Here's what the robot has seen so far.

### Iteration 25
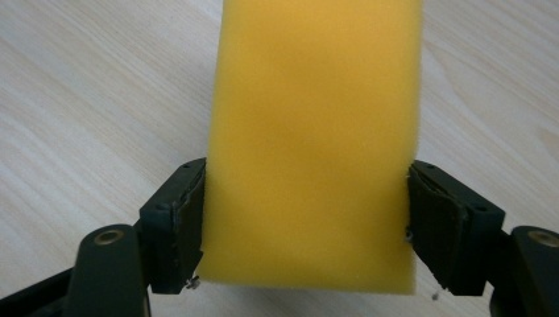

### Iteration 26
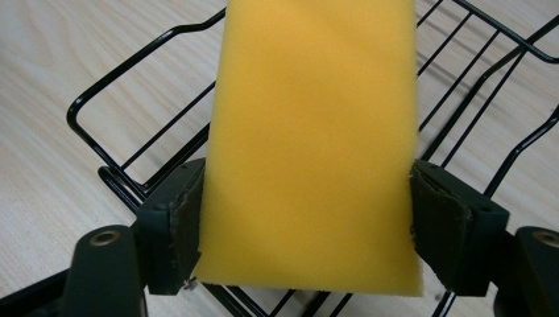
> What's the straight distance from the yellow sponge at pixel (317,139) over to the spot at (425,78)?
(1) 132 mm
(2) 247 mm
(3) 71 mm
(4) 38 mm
1
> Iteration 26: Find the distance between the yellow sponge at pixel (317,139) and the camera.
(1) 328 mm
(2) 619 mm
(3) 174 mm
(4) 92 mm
4
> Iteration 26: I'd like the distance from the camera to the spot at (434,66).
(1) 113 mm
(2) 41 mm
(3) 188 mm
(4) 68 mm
3
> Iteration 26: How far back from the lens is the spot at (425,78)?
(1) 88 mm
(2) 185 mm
2
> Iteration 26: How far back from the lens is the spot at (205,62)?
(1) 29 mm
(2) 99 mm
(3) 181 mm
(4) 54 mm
3
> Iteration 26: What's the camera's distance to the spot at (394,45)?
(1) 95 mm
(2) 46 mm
1
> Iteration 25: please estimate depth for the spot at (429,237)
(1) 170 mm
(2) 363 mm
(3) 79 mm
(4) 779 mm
3
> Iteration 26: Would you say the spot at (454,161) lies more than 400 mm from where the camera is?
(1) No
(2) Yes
1
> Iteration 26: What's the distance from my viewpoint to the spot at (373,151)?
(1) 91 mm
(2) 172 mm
1
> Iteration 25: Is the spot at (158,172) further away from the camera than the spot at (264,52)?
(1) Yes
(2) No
1
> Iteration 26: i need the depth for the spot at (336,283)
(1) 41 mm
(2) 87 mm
2
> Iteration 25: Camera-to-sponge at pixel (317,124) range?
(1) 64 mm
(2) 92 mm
2
